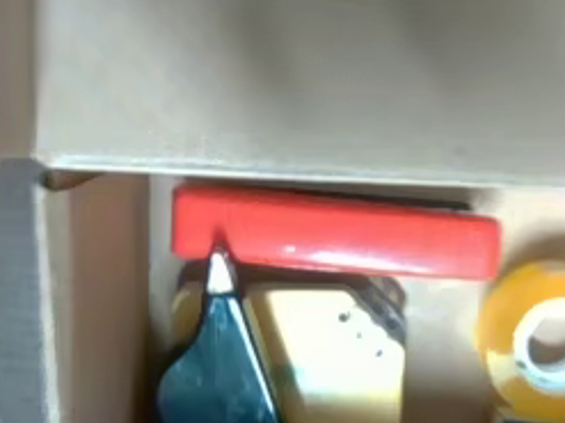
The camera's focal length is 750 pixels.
In this photo, of point [300, 21] and point [197, 328], the more distant one is point [197, 328].
In this photo, of point [424, 293] and point [550, 49], the more distant one is point [424, 293].
In this photo, of point [556, 142] and point [220, 250], the more distant one is point [220, 250].
From the viewpoint of this photo, point [259, 101] is 7in away.
The vector from point [220, 250] to point [556, 142] has a length of 5in.
